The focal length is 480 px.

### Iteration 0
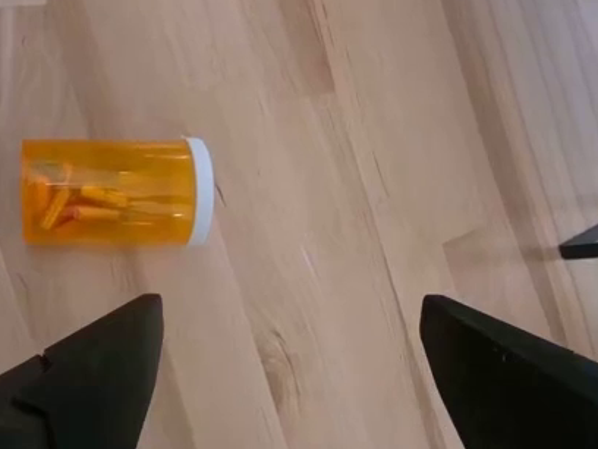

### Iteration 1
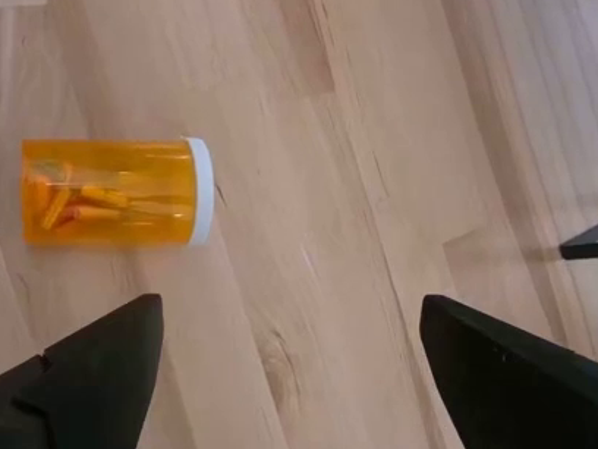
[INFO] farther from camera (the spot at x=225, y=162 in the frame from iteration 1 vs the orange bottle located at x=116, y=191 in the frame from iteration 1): The spot at x=225, y=162 in the frame from iteration 1.
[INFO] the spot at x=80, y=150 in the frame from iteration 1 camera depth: 17.3 cm.
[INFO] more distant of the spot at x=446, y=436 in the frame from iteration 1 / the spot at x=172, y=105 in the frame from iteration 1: The spot at x=446, y=436 in the frame from iteration 1.
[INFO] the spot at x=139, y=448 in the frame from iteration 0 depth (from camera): 18.9 cm.
